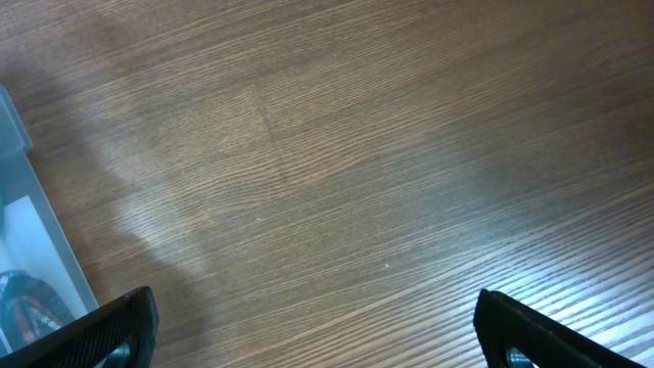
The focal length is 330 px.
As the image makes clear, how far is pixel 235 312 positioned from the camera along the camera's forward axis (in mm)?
289

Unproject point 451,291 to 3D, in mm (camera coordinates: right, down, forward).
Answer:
(114, 98, 295)

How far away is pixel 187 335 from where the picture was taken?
28.6 centimetres

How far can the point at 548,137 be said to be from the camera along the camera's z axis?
304 millimetres

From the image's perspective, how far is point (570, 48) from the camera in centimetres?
30.8

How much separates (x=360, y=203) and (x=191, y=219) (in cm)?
14.9

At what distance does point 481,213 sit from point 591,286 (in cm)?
12.2

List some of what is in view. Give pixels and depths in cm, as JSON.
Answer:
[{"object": "container", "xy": [20, 204], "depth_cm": 28.3}]

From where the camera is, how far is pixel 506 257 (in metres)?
0.30

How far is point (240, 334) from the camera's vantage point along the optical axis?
28.8 centimetres

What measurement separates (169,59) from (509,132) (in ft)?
1.04

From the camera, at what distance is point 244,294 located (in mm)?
290

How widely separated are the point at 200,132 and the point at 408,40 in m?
0.21

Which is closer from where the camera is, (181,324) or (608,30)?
(181,324)

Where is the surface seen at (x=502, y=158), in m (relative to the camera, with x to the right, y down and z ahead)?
(0.163, -0.022, 0.302)

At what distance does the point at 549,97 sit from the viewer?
0.31 metres
